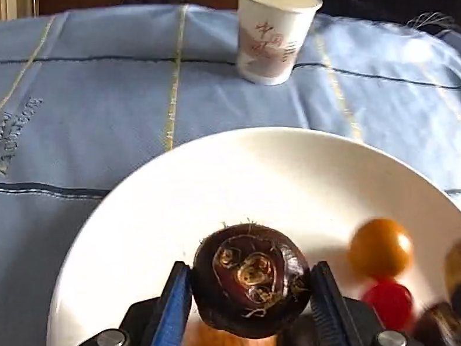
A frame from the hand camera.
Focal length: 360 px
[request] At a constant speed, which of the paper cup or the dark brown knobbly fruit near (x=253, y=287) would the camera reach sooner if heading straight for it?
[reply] the dark brown knobbly fruit
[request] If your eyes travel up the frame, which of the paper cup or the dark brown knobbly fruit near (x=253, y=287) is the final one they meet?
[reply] the paper cup
